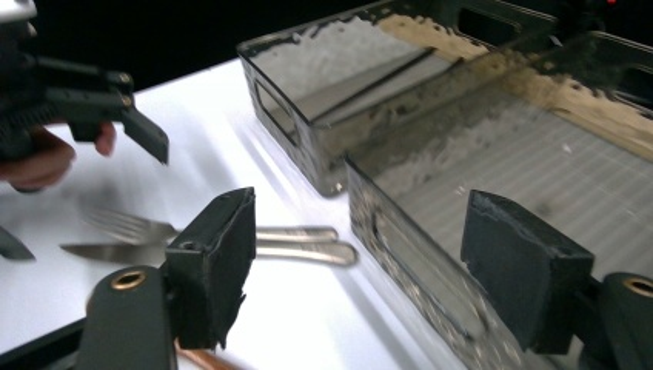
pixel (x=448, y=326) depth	18.0 cm.
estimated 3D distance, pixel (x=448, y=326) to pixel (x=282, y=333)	9.9 cm.
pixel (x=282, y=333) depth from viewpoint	20.8 cm.
